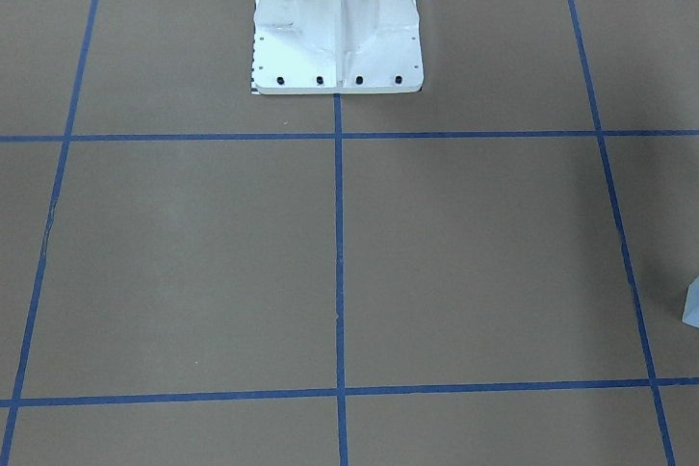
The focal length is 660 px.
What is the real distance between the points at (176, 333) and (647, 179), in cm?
71.0
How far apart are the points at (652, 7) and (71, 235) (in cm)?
100.4
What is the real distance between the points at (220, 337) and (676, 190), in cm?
68.8
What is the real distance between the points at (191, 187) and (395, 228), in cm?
29.6
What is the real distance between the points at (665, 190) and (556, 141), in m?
0.177
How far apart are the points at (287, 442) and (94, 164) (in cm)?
49.9
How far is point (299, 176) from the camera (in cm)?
96.4
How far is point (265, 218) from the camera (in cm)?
92.9
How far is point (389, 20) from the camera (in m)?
1.065
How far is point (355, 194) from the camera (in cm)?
95.7
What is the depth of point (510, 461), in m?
0.807
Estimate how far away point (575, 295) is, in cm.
90.8
